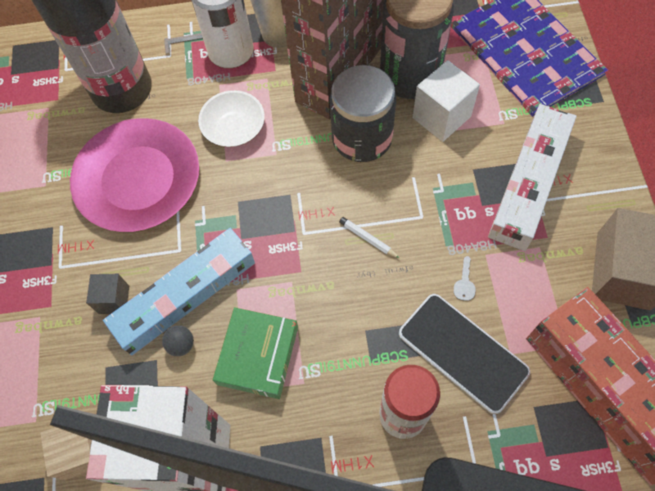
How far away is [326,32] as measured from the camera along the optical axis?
753 mm

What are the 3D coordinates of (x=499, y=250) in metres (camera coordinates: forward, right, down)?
(0.821, 0.211, 0.006)

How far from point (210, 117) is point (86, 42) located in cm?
18.1

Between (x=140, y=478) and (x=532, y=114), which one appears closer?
(x=140, y=478)

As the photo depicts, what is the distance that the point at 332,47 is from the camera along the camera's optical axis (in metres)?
0.788

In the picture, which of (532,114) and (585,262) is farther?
(532,114)

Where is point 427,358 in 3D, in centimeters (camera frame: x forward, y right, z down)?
(76.3, 11.5, 13.0)

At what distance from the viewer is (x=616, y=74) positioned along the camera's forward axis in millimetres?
1955

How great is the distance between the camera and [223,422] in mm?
706

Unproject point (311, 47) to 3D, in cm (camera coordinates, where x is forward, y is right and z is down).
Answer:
(78.6, -1.9, -23.4)

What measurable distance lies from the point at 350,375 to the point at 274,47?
1.592 feet

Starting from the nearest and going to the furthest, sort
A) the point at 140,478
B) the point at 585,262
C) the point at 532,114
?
the point at 140,478 → the point at 585,262 → the point at 532,114

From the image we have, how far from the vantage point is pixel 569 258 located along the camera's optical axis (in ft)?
2.669

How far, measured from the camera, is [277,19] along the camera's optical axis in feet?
2.942

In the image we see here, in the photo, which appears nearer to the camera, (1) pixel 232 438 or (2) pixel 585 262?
(1) pixel 232 438

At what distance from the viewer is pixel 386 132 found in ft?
2.718

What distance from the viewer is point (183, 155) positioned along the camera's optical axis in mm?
878

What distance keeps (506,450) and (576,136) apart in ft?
1.383

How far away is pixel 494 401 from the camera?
741mm

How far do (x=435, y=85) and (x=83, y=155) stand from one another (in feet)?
1.530

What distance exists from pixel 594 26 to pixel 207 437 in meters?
1.878

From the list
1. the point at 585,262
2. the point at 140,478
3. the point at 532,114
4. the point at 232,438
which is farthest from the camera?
the point at 532,114

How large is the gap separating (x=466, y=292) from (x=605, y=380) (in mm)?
184
